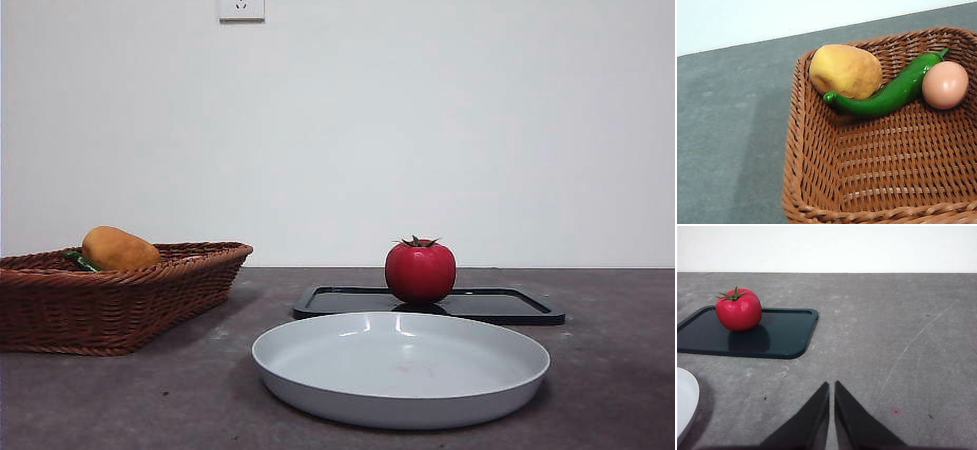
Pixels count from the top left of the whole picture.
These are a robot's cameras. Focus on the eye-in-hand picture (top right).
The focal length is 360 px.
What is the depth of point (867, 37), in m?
0.627
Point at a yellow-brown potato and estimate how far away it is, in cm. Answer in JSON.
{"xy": [846, 70], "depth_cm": 34.5}
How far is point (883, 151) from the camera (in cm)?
33.1
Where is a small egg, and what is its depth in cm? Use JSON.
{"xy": [944, 83], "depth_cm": 34.6}
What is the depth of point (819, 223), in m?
0.203
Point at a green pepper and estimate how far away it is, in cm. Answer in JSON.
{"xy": [891, 94], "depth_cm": 36.8}
